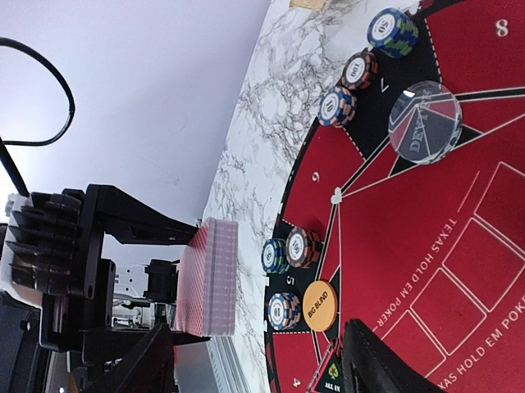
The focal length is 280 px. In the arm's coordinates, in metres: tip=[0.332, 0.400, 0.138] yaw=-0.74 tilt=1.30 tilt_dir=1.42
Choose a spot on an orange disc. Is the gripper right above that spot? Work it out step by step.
Orange disc: pixel (320, 300)
Spot straight below the gripper: (433, 315)
Offset right in the image ≈ -0.111 m
Offset up in the image ≈ 0.027 m
Image right, in the arm's axes = (cos(yaw), sin(yaw)) = (cos(-0.74), sin(-0.74)) = (0.738, -0.674)
Image up, in the arm's axes = (-sin(yaw), cos(yaw)) = (0.674, 0.738)
Move = offset right · image right + offset up · image up = -0.111 · (0.738, -0.674) + 0.027 · (0.674, 0.738) = (-0.064, 0.095) m
Target = tip + move = (0.332, 0.400) + (-0.064, 0.095) = (0.268, 0.495) m
Length of the move = √((-0.064)² + 0.095²) = 0.115 m
Lined up (within 0.02 m)? 0.115 ≥ 0.02, so no
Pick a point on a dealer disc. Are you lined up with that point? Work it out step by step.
Dealer disc: pixel (425, 123)
Spot straight below the gripper: (433, 315)
Offset right in the image ≈ 0.034 m, ignoring height (the point only appears left of the landing spot because of the viewpoint)
Offset up in the image ≈ 0.123 m
Image right, in the arm's axes = (cos(yaw), sin(yaw)) = (cos(-0.74), sin(-0.74)) = (0.738, -0.674)
Image up, in the arm's axes = (-sin(yaw), cos(yaw)) = (0.674, 0.738)
Move = offset right · image right + offset up · image up = 0.034 · (0.738, -0.674) + 0.123 · (0.674, 0.738) = (0.108, 0.068) m
Target = tip + move = (0.332, 0.400) + (0.108, 0.068) = (0.440, 0.468) m
Length of the move = √(0.108² + 0.068²) = 0.128 m
Lined up (within 0.02 m)? 0.128 ≥ 0.02, so no
